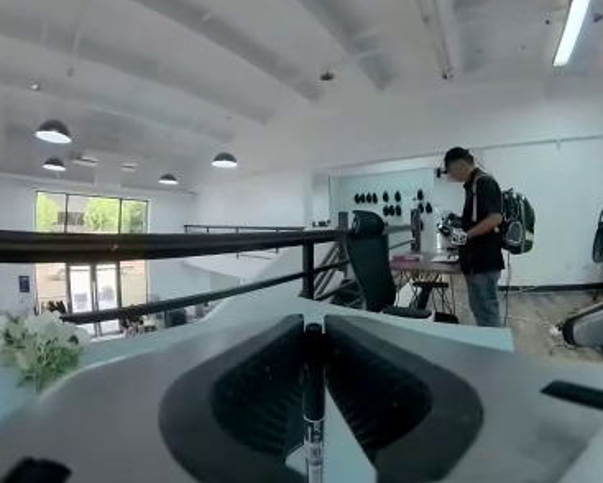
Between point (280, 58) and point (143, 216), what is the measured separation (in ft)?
18.182

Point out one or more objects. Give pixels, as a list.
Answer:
- thin black pen (313, 418)

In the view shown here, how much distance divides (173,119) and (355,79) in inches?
164.74

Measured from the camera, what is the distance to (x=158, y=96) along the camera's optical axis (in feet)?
13.540

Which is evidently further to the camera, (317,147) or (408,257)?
(317,147)

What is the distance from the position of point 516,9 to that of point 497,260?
3240 millimetres

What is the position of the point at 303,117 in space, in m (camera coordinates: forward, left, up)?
(5.431, -0.019, 2.945)

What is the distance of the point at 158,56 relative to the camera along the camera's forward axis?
320.6cm

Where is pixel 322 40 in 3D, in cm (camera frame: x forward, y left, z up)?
(306.6, -30.6, 310.0)

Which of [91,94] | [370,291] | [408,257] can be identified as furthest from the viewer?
[91,94]

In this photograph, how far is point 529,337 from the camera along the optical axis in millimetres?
1826

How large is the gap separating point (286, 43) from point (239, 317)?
412.5 cm

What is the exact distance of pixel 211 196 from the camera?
7223 mm

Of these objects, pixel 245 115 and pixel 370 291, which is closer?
pixel 370 291

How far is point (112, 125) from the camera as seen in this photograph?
4.669 m

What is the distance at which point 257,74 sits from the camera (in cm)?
400.7

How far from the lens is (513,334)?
197.4 centimetres

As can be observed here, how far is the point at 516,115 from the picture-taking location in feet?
9.366
